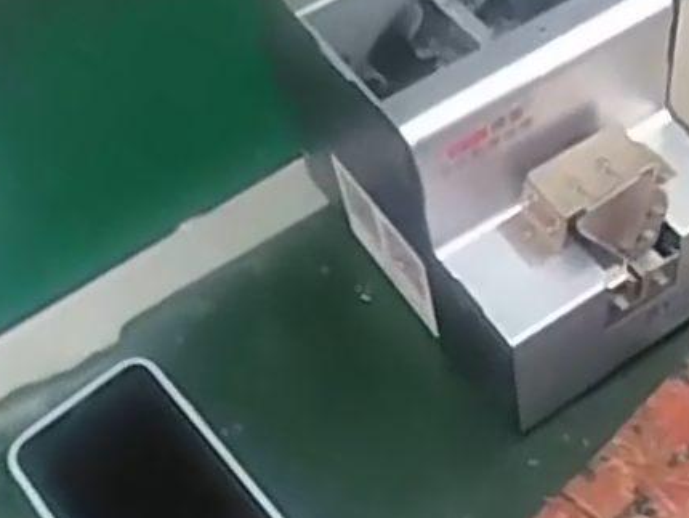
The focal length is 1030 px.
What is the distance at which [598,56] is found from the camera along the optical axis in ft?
1.27

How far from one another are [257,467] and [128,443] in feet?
0.18

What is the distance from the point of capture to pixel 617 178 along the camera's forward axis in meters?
0.38

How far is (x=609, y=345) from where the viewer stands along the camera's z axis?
0.43 meters

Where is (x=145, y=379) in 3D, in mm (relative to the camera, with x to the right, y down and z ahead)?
(-87, 53, 475)

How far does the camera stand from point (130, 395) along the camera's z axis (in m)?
0.47

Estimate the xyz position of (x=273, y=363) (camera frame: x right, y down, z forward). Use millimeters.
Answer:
(-32, 48, 489)

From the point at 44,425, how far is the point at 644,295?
26.6cm

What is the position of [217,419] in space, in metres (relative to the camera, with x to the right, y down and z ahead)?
(-0.055, 0.071, 0.470)

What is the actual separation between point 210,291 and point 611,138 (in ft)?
0.68

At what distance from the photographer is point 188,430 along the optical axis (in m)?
0.46

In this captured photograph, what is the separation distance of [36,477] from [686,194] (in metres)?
0.30

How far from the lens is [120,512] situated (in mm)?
442

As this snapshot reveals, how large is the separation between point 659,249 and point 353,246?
15.8 cm

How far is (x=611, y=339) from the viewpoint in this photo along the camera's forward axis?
0.42 meters

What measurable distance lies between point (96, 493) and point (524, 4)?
0.28m

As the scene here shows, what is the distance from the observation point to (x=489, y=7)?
45.9 cm

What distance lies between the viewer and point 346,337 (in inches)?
19.29
